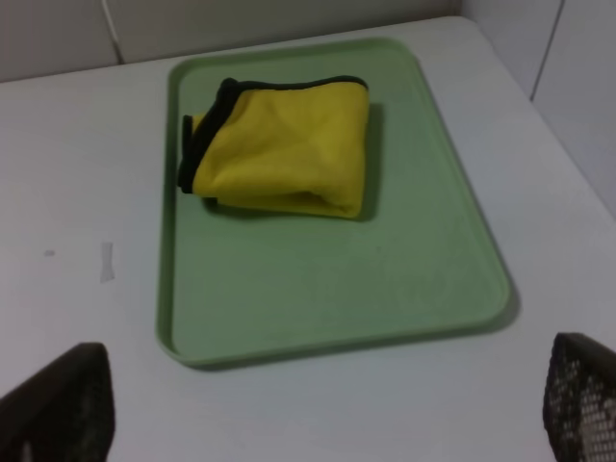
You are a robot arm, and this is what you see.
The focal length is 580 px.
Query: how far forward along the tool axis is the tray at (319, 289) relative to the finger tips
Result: 11.8 in
